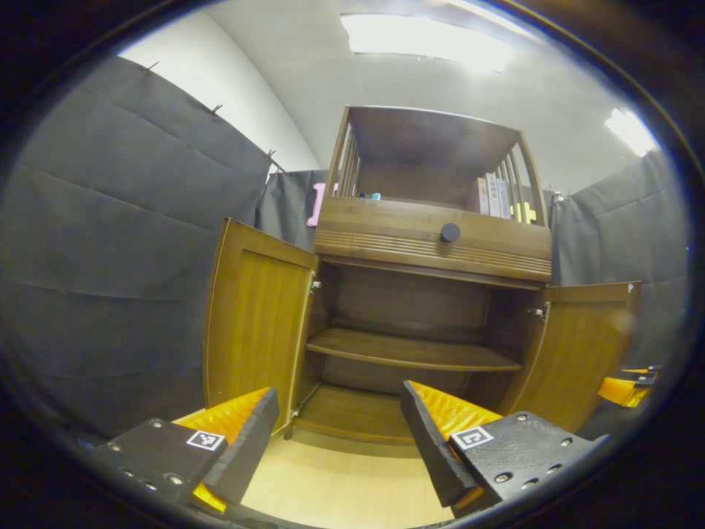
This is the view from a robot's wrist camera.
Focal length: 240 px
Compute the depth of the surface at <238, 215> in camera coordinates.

126.9 cm

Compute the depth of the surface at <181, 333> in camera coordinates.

85.9 cm

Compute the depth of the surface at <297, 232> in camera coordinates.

132.1 cm

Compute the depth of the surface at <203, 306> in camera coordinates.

100.4 cm

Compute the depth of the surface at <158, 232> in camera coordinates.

75.8 cm

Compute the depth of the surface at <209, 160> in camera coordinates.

98.8 cm

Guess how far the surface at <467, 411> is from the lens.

9.1 cm

